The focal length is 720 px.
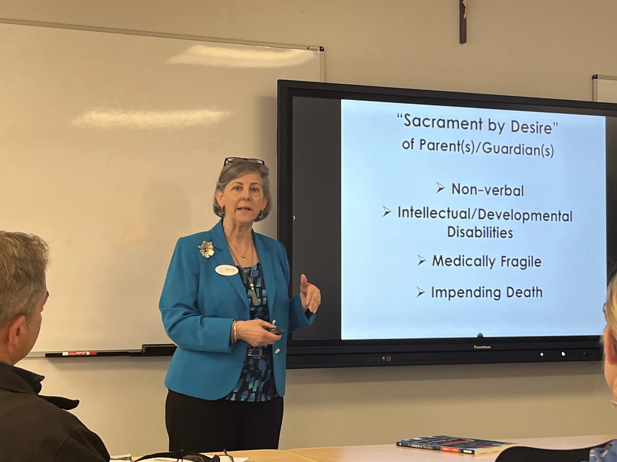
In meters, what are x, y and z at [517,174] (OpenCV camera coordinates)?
(1.14, -0.31, 3.88)

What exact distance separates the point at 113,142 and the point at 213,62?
634 mm

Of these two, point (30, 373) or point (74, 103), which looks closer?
point (30, 373)

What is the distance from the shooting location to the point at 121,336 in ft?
11.0

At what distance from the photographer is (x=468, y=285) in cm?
378

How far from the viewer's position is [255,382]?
272 cm

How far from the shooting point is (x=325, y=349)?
3512mm

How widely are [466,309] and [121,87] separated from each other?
2.07 m

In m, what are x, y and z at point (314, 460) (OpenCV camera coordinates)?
(0.02, 0.63, 1.97)

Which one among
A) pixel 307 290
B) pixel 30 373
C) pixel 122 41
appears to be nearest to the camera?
pixel 30 373

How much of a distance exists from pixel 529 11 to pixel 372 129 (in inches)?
49.1

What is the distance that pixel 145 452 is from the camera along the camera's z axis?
10.9 ft

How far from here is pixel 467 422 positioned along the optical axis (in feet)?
12.5

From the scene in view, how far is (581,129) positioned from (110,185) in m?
2.54

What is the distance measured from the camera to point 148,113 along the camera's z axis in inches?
135

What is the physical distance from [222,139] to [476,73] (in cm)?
148

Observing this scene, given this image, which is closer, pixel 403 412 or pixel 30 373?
pixel 30 373

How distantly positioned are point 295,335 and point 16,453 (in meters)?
2.29

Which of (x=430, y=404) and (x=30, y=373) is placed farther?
(x=430, y=404)

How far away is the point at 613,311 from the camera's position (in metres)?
1.21

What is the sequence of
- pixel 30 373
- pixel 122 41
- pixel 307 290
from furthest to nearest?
pixel 122 41
pixel 307 290
pixel 30 373

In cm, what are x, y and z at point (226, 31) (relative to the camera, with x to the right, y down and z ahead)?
(-41, -101, 360)

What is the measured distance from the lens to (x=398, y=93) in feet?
12.1
